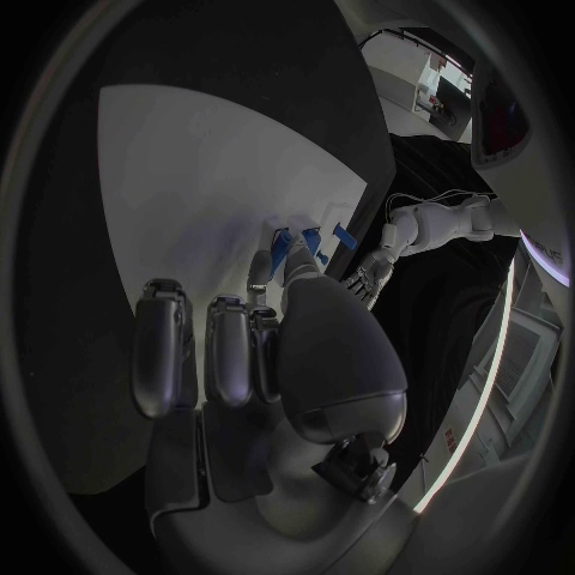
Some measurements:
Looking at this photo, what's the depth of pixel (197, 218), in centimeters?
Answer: Around 9.0 centimeters
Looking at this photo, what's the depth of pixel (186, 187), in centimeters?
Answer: Around 7.5 centimeters
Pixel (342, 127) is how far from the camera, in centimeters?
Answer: Around 14.2 centimeters
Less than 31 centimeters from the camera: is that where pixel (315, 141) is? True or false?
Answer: True
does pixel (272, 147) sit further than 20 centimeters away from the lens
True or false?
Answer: False
